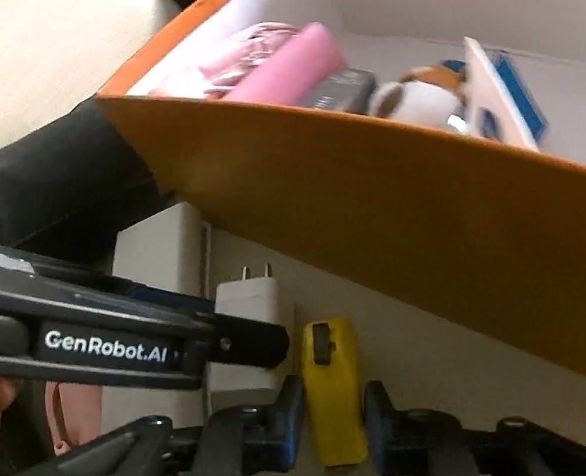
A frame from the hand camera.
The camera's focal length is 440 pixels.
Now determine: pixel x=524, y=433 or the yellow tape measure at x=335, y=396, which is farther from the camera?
The yellow tape measure at x=335, y=396.
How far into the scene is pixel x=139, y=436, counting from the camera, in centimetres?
About 8.1 centimetres.
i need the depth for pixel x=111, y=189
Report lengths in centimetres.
About 28.1 centimetres.
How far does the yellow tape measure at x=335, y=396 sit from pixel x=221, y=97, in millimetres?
About 176 millimetres.
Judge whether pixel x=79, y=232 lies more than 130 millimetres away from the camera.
Yes.
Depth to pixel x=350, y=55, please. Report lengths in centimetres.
About 35.2 centimetres.
